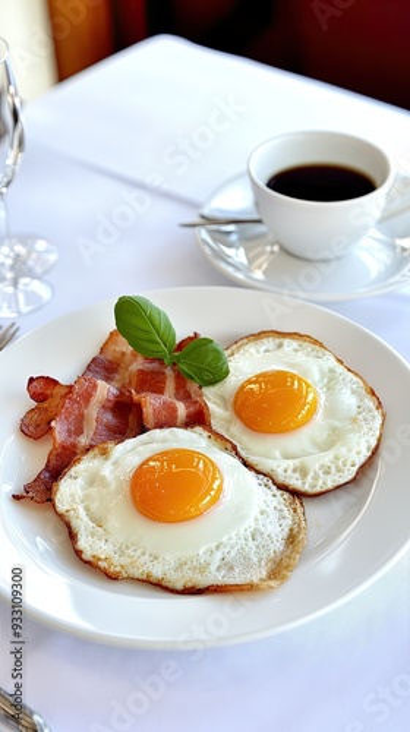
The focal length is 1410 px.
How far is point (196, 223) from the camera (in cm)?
83.7
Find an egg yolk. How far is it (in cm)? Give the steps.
Position in the image: (176, 485)
Endpoints: (132, 494), (221, 476)
Apparent size = √((221 − 132)² + (494 − 476)²) = 91 px
Actual size ≈ 4.2 cm
Distance = focal length × actual size / apparent size = 1410 × 4.2 / 91 = 65.1 cm
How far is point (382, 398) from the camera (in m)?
0.705
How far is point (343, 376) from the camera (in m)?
0.712
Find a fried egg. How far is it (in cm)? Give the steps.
Position in the image: (179, 513)
Endpoints: (56, 486), (305, 539)
Apparent size = √((305 − 56)² + (539 − 486)²) = 255 px
Actual size ≈ 11.6 cm
Distance = focal length × actual size / apparent size = 1410 × 11.6 / 255 = 64.1 cm
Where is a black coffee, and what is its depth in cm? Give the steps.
Position in the image: (321, 183)
Endpoints: (268, 182), (374, 183)
Apparent size = √((374 − 268)² + (183 − 182)²) = 106 px
Actual size ≈ 6.2 cm
Distance = focal length × actual size / apparent size = 1410 × 6.2 / 106 = 82.5 cm
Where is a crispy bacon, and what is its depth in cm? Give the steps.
Position in the image: (107, 407)
Endpoints: (13, 497), (196, 335)
Apparent size = √((196 − 13)² + (497 − 335)²) = 244 px
Actual size ≈ 12.2 cm
Distance = focal length × actual size / apparent size = 1410 × 12.2 / 244 = 70.5 cm
